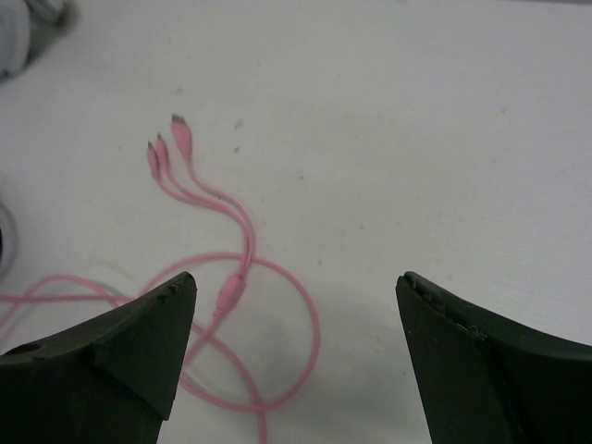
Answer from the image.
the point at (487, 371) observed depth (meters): 0.079
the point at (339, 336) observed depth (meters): 0.247
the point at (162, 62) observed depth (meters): 0.395
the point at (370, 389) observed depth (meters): 0.230
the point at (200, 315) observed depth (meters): 0.277
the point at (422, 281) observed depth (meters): 0.129
